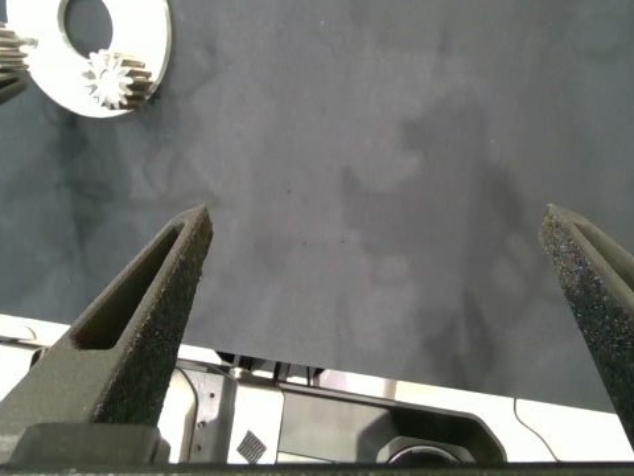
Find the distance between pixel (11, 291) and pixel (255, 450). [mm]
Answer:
296mm
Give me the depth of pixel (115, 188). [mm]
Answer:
382mm
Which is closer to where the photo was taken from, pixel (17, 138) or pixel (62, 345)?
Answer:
pixel (62, 345)
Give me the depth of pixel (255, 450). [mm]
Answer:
445mm
